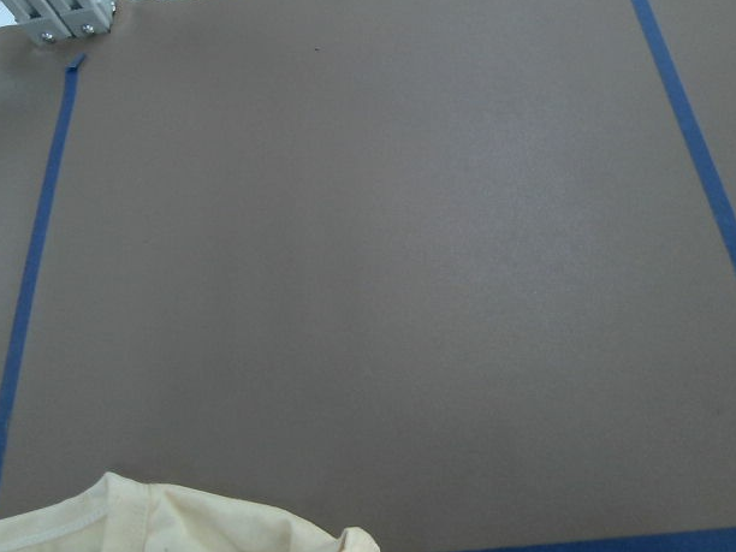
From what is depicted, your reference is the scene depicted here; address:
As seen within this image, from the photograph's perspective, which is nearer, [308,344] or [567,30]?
[308,344]

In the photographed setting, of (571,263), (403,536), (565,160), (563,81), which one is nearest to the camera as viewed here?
(403,536)

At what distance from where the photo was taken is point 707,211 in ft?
0.954

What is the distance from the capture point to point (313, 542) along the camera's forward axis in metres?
0.242

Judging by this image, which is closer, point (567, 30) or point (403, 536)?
point (403, 536)

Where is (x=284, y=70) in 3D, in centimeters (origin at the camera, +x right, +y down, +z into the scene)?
(-5.7, -14.2, 38.2)

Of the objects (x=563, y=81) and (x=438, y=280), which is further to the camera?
(x=563, y=81)

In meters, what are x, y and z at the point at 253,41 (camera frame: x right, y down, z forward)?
(-0.082, -0.169, 0.399)

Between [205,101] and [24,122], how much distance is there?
0.451 feet

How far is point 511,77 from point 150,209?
241 millimetres

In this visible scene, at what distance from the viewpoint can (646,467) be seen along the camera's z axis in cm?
24.5

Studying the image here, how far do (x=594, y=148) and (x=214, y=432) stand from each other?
0.260 metres

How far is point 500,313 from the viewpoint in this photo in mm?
285

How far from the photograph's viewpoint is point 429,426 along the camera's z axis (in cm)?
26.7

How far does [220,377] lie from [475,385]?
133mm

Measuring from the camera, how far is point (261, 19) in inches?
16.02

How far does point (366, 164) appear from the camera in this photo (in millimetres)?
338

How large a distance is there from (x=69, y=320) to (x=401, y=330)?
0.195 metres

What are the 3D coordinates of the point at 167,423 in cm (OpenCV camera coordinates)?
(-10.4, 7.7, 29.0)

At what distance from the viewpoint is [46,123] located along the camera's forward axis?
1.305ft

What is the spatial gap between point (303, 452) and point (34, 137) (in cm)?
30.0

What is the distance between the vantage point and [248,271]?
0.320 meters

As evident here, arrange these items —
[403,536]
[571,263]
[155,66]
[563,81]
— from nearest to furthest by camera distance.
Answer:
[403,536], [571,263], [563,81], [155,66]
